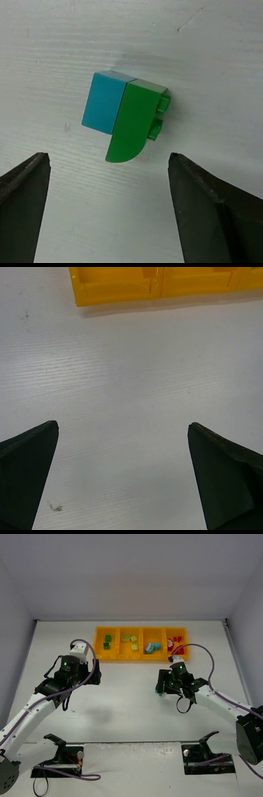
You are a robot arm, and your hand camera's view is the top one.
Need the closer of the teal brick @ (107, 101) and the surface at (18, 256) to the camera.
the surface at (18, 256)
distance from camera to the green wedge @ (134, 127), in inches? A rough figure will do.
roughly 7 in
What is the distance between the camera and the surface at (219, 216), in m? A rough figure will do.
roughly 0.08 m
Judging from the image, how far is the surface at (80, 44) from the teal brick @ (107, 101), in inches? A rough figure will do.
roughly 2 in
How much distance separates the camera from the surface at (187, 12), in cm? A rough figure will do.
roughly 18 cm
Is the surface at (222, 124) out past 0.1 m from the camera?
yes
